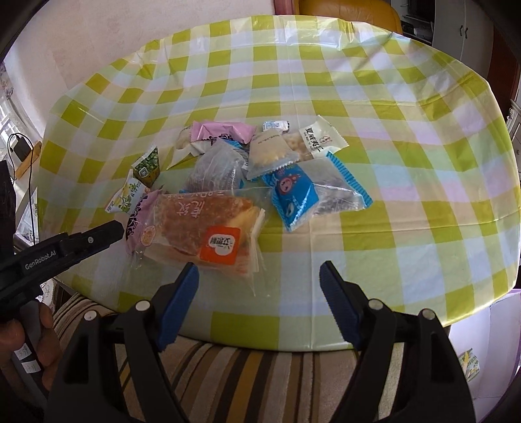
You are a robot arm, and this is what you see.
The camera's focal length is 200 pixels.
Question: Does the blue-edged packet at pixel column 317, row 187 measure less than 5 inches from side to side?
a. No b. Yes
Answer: b

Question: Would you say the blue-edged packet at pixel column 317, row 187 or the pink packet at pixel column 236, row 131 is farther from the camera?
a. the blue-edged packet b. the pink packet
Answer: b

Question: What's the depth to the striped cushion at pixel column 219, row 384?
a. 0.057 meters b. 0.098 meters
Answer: b

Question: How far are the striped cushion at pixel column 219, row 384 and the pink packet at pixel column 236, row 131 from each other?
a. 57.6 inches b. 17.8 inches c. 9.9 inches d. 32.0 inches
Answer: c

